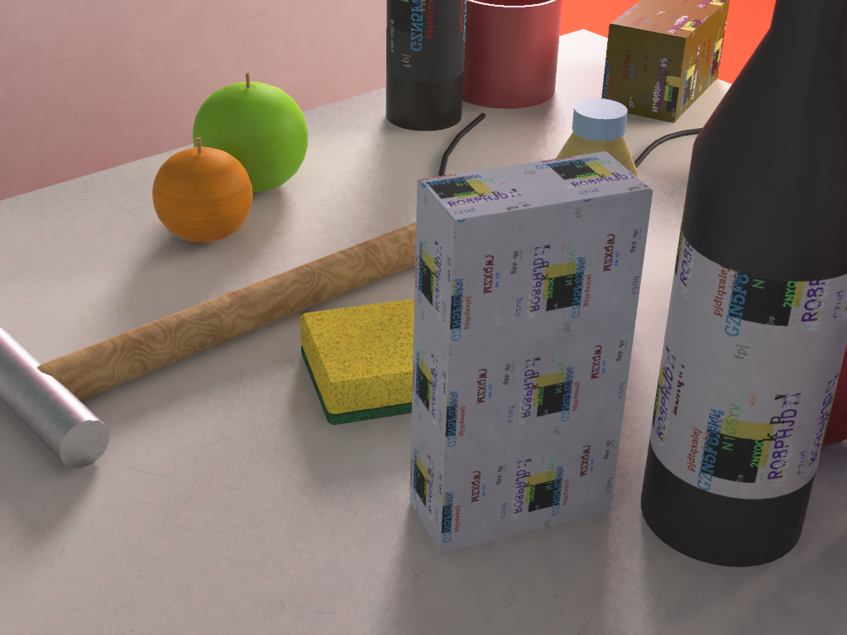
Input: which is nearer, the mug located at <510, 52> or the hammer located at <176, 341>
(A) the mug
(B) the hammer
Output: (B) the hammer
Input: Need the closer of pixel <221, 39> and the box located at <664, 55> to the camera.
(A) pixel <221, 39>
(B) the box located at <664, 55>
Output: (B) the box located at <664, 55>
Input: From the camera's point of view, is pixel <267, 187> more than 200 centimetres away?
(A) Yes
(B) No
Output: (B) No
